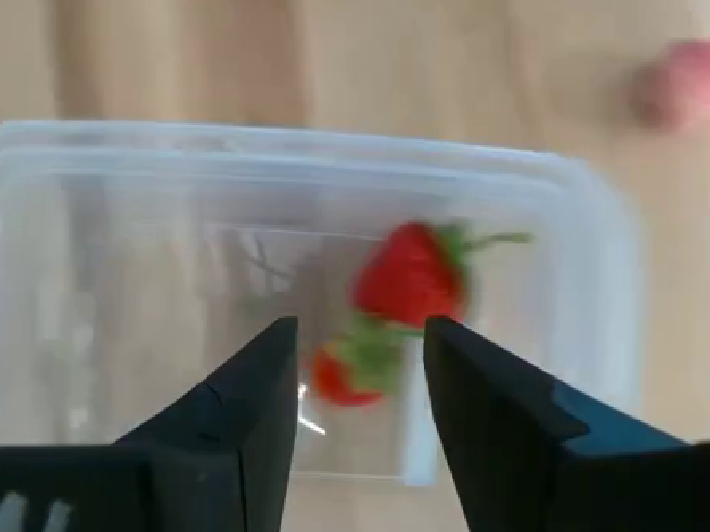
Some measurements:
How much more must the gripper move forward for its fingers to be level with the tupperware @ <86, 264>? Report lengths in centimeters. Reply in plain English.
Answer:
For the fingertips to be even with the tupperware @ <86, 264>, the arm must advance 6.3 cm.
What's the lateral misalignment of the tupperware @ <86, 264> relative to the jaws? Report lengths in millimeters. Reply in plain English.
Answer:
Measured left/right from the fingertips, the tupperware @ <86, 264> sits 87 mm left.
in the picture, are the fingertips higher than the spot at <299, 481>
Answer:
Yes.
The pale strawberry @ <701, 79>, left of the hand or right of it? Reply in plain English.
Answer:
Relative to the end effector, the pale strawberry @ <701, 79> falls on the right.
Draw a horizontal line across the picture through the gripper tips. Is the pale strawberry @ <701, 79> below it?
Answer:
No.
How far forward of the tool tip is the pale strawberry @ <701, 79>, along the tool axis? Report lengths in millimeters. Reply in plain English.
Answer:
Depth-wise, along the approach, the pale strawberry @ <701, 79> lies in front of the fingers by 65 mm.
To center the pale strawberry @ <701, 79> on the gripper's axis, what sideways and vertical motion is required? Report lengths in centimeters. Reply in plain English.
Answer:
To line the gripper up with the pale strawberry @ <701, 79> in its own frame, it should move 10.3 cm right and 5.1 cm up.
